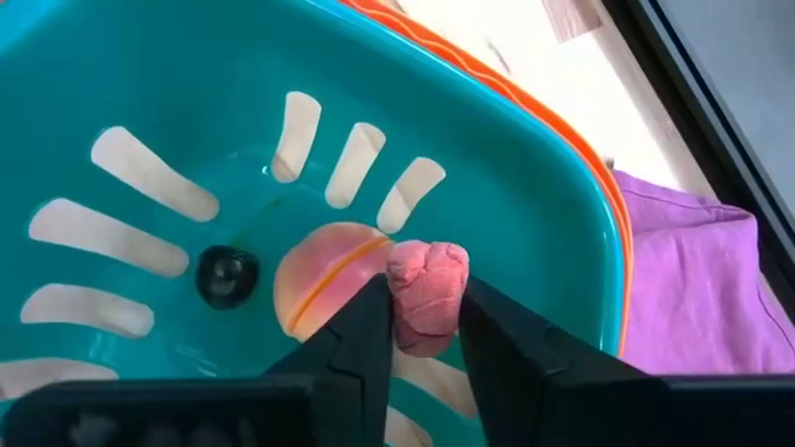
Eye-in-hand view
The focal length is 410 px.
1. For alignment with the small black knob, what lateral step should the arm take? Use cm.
7.5 left
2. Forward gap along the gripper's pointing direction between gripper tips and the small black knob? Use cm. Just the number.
4.5
